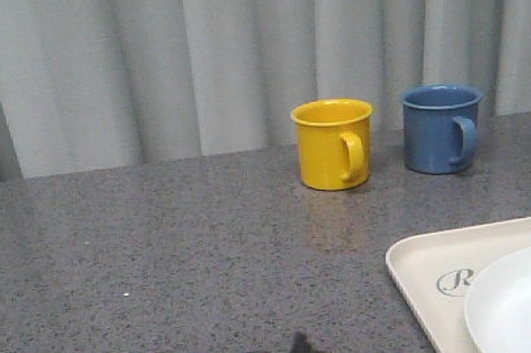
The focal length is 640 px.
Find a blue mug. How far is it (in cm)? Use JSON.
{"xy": [440, 111], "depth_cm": 58.5}
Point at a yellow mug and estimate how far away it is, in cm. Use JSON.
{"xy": [335, 124], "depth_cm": 57.0}
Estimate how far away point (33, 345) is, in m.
0.423
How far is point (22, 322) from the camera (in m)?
0.448
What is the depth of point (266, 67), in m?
0.703
